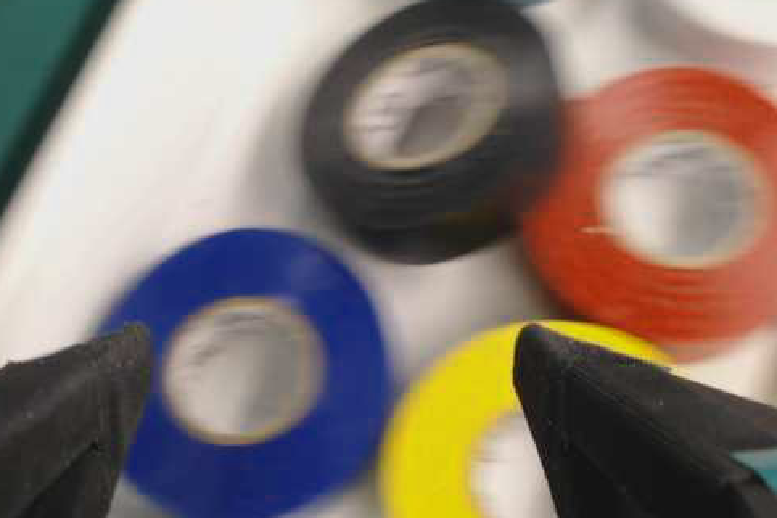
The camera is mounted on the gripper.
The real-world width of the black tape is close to 6.3 cm.
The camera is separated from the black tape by 23.7 cm.
